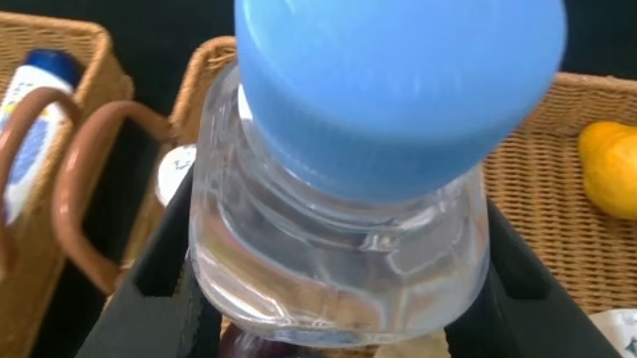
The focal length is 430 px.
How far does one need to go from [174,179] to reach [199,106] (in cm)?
16.4

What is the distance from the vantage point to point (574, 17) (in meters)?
0.46

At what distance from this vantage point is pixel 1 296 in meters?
0.26

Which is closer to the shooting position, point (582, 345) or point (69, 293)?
point (582, 345)

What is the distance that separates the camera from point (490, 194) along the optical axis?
14.21 inches

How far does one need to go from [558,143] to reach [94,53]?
1.304 ft

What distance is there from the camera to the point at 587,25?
17.85 inches

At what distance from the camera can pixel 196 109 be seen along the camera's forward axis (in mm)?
334

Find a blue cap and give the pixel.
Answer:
(403,52)

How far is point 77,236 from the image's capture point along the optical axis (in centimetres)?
21.9

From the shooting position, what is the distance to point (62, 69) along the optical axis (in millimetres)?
365

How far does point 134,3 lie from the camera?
1.490 feet

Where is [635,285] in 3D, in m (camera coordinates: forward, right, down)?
(0.330, 0.234, 0.079)

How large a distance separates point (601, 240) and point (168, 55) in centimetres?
41.6

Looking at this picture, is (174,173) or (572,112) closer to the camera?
(174,173)

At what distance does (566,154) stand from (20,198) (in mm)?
440

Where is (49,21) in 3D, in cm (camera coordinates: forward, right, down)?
(34.9, -22.8, -13.3)

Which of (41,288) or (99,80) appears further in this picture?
(99,80)
